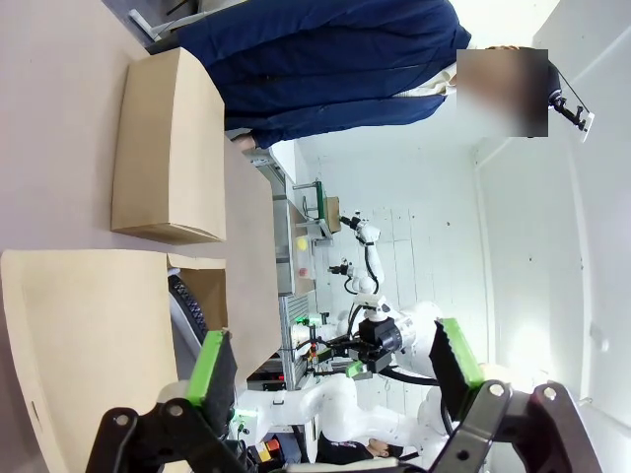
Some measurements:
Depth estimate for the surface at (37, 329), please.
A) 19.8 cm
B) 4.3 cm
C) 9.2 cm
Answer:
A) 19.8 cm
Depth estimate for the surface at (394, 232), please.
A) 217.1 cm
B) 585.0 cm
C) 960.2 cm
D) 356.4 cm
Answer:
D) 356.4 cm
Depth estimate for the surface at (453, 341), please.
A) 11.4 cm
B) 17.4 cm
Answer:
A) 11.4 cm
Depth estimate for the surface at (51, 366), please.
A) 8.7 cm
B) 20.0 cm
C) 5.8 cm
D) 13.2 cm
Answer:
B) 20.0 cm
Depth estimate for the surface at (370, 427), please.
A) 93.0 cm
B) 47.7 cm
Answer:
A) 93.0 cm
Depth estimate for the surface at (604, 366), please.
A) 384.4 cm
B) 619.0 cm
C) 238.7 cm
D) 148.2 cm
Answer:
D) 148.2 cm
